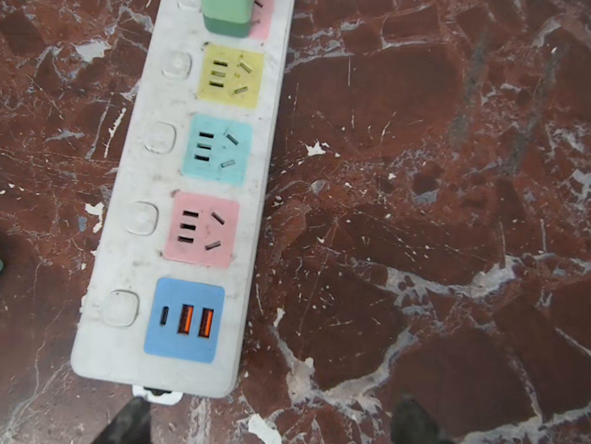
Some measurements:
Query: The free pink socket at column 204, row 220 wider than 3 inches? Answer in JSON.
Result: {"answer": false}
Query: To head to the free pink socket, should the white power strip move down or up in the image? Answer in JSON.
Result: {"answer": "up"}
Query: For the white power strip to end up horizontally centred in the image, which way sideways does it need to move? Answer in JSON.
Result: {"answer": "right"}
